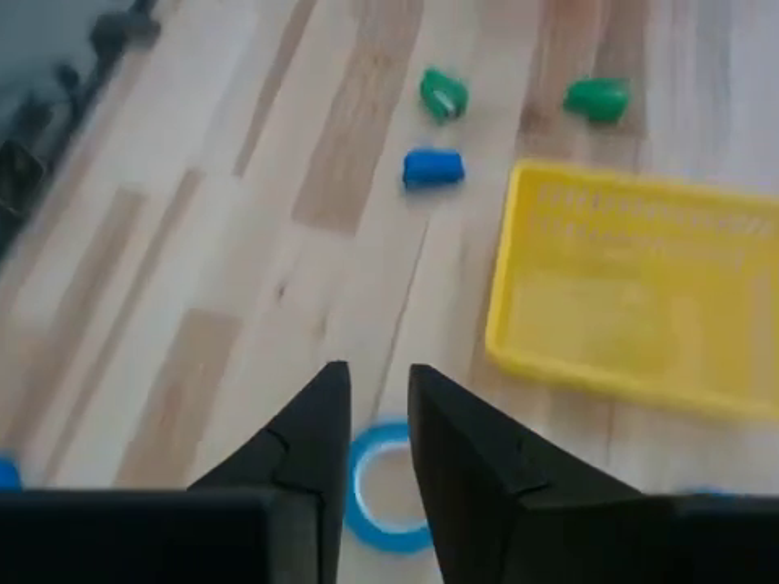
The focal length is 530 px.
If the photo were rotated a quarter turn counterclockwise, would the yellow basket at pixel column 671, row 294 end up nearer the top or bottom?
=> top
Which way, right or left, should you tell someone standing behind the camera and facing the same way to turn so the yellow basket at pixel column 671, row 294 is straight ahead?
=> right
